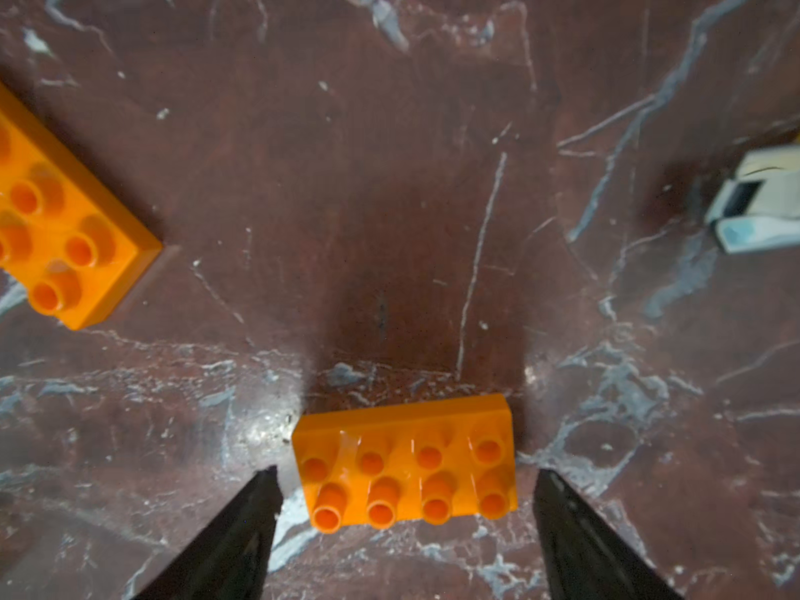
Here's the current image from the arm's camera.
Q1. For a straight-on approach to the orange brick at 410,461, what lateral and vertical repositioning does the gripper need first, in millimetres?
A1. You point straight at the orange brick at 410,461 after moving 1 mm to the right and 7 mm up.

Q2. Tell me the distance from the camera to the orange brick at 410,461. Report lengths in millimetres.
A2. From where the picture was taken, the orange brick at 410,461 is about 94 mm away.

